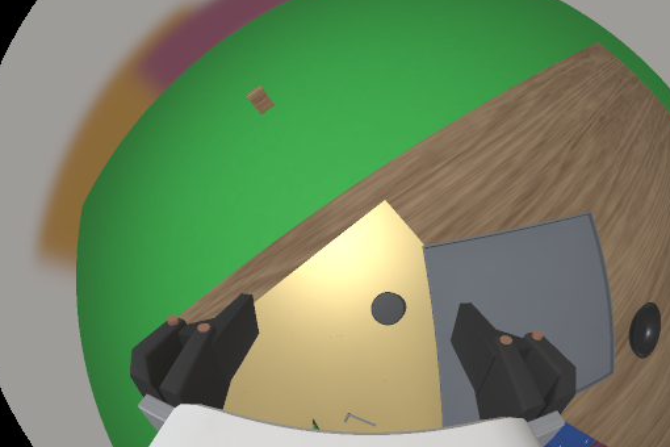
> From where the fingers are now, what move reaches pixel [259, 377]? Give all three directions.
The move is 5 inches left, 8 inches down and 5 inches forward.
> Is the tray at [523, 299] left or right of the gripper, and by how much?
8 inches right.
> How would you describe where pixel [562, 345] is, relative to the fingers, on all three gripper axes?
Shift 10 inches right, 5 inches down and 3 inches forward.
